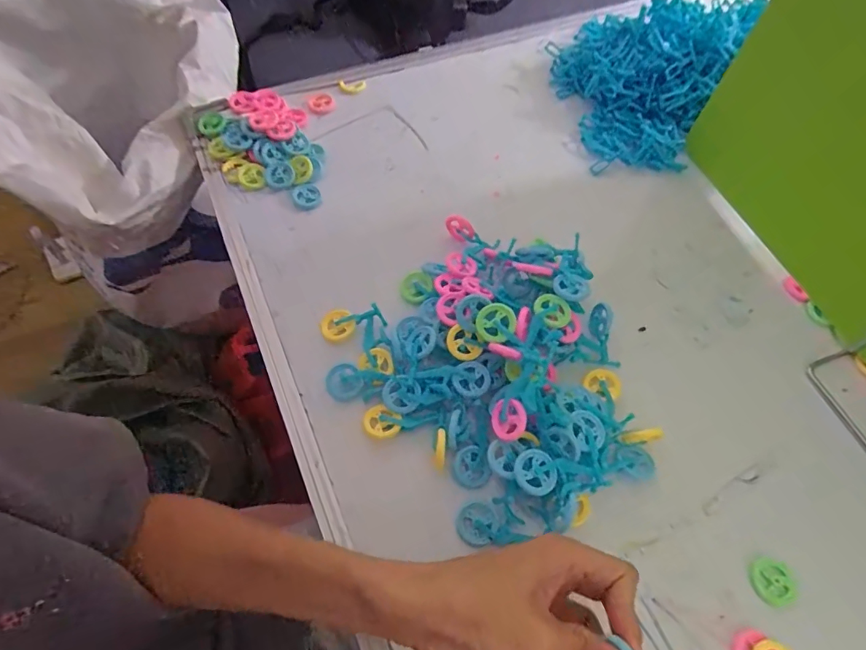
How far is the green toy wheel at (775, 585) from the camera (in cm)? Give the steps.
Edge pixels: (760, 556), (783, 606)
Actual size ≈ 3.8 cm
Size in pixels = √((783 - 760)² + (606 - 556)²) = 55 px
Focal length ≈ 480 px
Distance from the camera = focal length × actual size / size in pixels = 480 × 3.8 / 55 = 33.2 cm
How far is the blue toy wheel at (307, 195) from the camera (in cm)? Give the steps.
Edge pixels: (291, 196), (321, 196)
Actual size ≈ 3.0 cm
Size in pixels = 321 - 291 = 30 px
Distance from the camera = focal length × actual size / size in pixels = 480 × 3.0 / 30 = 48.0 cm
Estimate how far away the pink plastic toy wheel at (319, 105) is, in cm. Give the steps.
Edge pixels: (307, 104), (335, 104)
Actual size ≈ 3.2 cm
Size in pixels = 335 - 307 = 28 px
Distance from the camera = focal length × actual size / size in pixels = 480 × 3.2 / 28 = 54.9 cm
